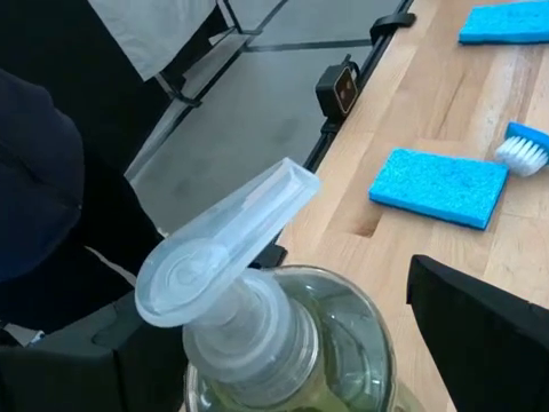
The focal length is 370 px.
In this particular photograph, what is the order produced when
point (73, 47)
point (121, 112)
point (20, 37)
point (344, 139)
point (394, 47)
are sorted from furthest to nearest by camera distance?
1. point (121, 112)
2. point (73, 47)
3. point (20, 37)
4. point (394, 47)
5. point (344, 139)

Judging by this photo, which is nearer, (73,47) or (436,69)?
(436,69)

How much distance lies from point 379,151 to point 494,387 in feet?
1.155

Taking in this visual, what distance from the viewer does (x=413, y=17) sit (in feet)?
1.742

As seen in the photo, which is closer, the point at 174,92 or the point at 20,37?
the point at 20,37

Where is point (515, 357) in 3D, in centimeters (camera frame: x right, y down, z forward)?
(4.3, 2.7, 6.6)

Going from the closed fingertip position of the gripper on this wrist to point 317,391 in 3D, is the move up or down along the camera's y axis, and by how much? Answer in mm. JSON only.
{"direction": "down", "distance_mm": 27}

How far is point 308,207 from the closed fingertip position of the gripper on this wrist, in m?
0.283

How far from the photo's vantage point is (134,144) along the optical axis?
2.141 metres

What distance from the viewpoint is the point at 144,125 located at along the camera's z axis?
2187 millimetres

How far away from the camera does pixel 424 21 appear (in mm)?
520

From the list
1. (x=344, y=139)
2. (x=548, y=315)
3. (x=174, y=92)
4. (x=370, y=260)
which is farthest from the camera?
(x=174, y=92)

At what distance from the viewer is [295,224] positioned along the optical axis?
0.383m

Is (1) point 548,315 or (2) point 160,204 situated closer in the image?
(1) point 548,315

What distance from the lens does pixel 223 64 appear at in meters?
2.480

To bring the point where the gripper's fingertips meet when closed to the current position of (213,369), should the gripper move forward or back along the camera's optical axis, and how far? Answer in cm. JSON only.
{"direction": "back", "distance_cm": 3.0}

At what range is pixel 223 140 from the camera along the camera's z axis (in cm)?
195.1

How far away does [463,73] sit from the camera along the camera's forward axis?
1.413ft

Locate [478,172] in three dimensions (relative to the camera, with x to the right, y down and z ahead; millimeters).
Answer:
(178, -30, 324)

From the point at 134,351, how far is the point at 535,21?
529 millimetres

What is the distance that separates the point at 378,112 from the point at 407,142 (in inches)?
2.55

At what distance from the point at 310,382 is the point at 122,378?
4.8cm

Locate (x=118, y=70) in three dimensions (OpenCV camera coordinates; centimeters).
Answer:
(-85.6, -74.3, 198.5)

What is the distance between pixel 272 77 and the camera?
216.9 centimetres

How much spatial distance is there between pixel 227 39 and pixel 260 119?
3.720 feet

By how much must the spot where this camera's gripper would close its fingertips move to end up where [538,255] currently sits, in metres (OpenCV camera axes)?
(0.192, 0.019, 0.171)
